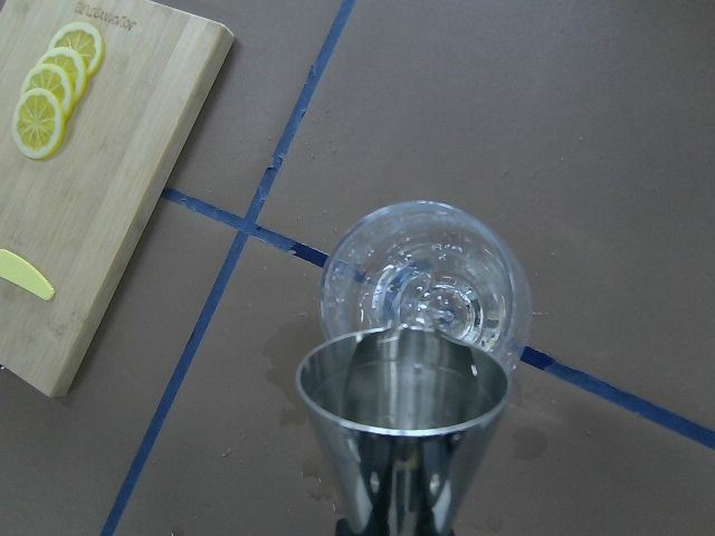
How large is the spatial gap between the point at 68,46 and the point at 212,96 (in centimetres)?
14.2

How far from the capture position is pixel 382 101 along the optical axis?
1.275ft

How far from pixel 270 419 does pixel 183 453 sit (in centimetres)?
7.6

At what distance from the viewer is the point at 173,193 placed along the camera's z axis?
1.396ft

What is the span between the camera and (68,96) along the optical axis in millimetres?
436

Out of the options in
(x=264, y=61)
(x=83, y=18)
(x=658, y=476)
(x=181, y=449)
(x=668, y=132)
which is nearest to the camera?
(x=658, y=476)

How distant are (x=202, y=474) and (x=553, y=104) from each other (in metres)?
0.366

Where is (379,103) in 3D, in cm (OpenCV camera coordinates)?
(1.6, -12.6, 38.9)

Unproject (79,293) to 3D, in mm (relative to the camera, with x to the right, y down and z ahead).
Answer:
(-223, 18, 417)

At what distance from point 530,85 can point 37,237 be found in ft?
1.340

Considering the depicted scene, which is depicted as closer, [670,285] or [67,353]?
[670,285]

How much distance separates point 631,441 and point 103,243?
40.5 cm

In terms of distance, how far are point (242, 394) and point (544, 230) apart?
24.5 centimetres

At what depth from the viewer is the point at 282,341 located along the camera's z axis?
38.4 centimetres

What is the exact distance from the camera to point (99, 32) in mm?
446

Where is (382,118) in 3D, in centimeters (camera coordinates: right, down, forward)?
(1.8, -11.3, 38.7)

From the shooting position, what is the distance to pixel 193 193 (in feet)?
1.380

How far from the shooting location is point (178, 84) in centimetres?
42.0

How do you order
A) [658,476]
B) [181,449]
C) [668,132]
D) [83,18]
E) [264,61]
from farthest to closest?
1. [83,18]
2. [264,61]
3. [181,449]
4. [668,132]
5. [658,476]

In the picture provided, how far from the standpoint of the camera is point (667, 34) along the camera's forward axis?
1.122 feet

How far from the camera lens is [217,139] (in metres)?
0.422

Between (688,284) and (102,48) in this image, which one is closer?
(688,284)

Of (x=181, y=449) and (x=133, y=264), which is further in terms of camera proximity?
(x=133, y=264)
